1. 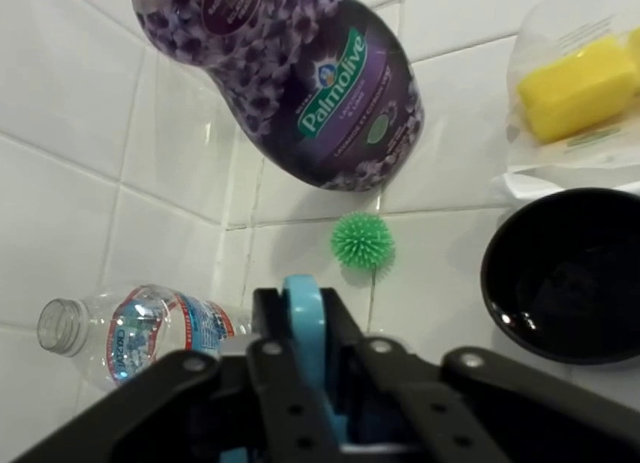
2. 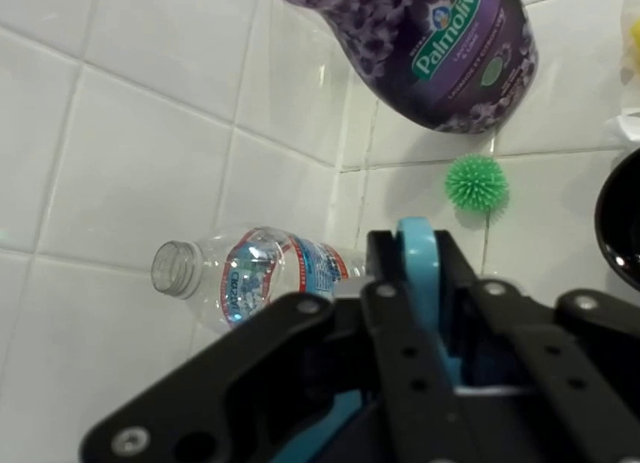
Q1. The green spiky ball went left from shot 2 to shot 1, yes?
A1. Yes

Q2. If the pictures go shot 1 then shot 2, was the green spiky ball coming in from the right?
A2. No

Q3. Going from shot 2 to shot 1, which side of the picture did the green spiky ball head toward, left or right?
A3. Left

